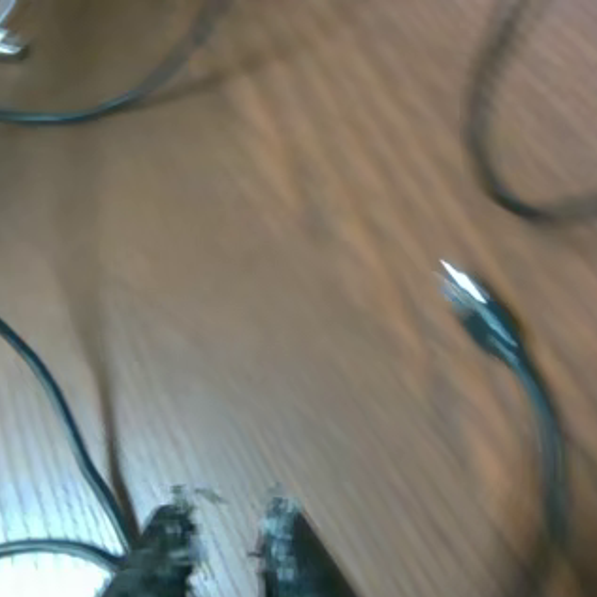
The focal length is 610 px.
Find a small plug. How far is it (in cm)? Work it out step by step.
Location: (488, 319)
Edges: (442, 275), (522, 355)
Size in pixels = √((522 - 442)² + (355 - 275)²) = 113 px
Real size ≈ 3.9 cm
Distance = focal length × real size / size in pixels = 610 × 3.9 / 113 = 21.1 cm
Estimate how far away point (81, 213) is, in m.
0.272
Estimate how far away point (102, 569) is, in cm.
21.3
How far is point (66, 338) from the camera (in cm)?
25.1
